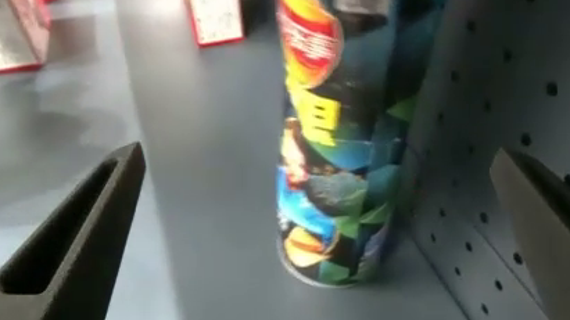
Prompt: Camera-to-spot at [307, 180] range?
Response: roughly 21.5 cm

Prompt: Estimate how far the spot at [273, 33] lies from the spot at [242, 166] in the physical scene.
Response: roughly 19.2 cm

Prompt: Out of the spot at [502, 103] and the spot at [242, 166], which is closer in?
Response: the spot at [502, 103]

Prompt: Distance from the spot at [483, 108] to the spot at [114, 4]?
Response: roughly 45.8 cm

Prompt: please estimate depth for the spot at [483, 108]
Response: roughly 21.1 cm

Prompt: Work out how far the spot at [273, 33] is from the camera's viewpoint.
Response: roughly 48.2 cm

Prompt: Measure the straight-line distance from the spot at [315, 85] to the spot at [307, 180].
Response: roughly 5.5 cm

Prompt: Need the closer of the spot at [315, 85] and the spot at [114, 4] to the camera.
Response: the spot at [315, 85]

